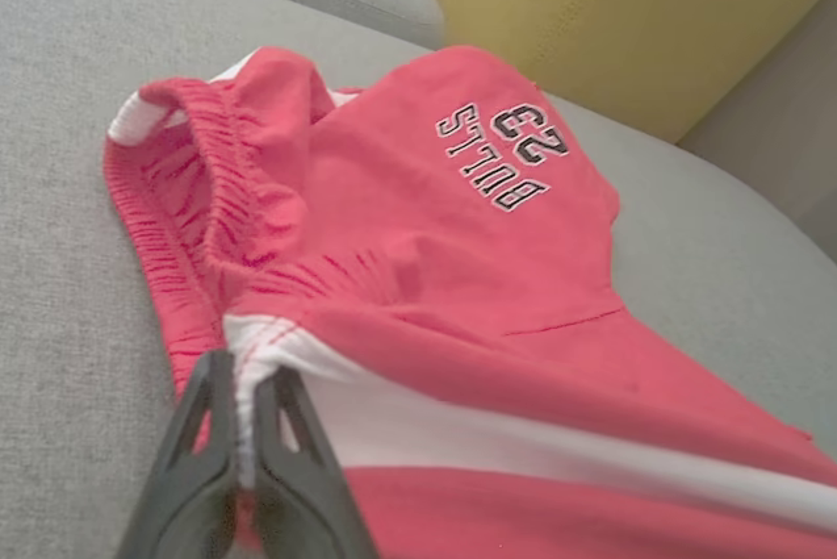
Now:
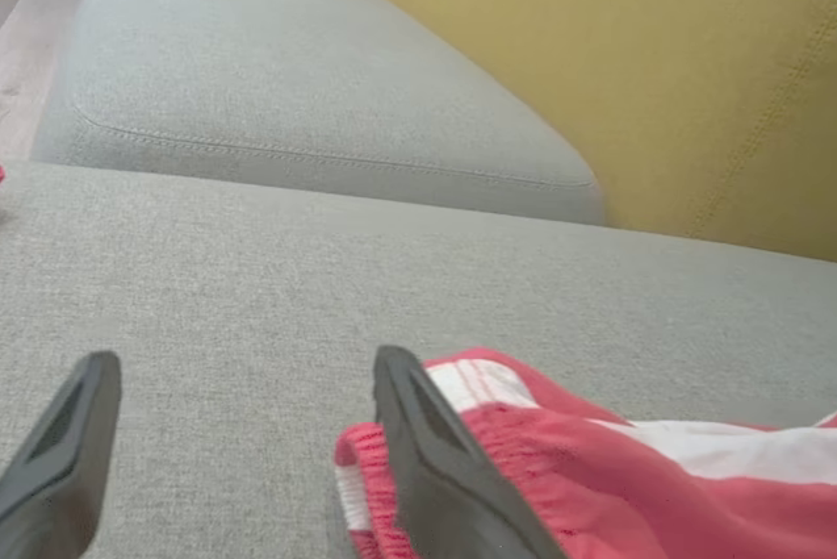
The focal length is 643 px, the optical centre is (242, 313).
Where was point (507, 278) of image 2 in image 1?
[324, 48]
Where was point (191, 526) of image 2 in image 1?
[3, 140]
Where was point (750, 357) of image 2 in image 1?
hidden
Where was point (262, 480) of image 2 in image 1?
[70, 124]
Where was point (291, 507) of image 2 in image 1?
[91, 145]
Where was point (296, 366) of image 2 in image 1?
[117, 60]
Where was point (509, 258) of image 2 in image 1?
[332, 38]
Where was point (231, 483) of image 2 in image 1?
[43, 121]
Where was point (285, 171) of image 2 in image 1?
out of view
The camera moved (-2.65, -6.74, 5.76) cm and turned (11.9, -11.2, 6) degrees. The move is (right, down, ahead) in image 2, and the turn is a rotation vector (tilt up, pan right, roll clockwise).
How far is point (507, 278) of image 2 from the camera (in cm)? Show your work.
Same point in image 1: (324, 48)
Lens distortion: small
Corrected for the turn = (324, 48) rotated by (-11.9, 11.2, -6) degrees = (426, 173)
Parallax in y = 173 − 278 = -105 px
Pixels from centre = 173 − 313 = -140 px
Depth = (focal length × move down − pixels from centre × move ahead) ÷ parallax = (643 × (-6.74) − (-140) × 5.76) ÷ (-105) = (-4333.82 − (-806.4)) ÷ (-105) = -3527.42 ÷ (-105) = 33.6 cm
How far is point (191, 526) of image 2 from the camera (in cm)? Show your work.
Same point in image 1: (3, 140)
Lens distortion: small
Corrected for the turn = (3, 140) rotated by (-11.9, 11.2, -6) degrees = (134, 300)
Parallax in y = 300 − 526 = -226 px
Pixels from centre = 300 − 313 = -13 px
Depth = (focal length × move down − pixels from centre × move ahead) ÷ parallax = (643 × (-6.74) − (-13) × 5.76) ÷ (-226) = (-4333.82 − (-74.88)) ÷ (-226) = -4258.94 ÷ (-226) = 18.8 cm
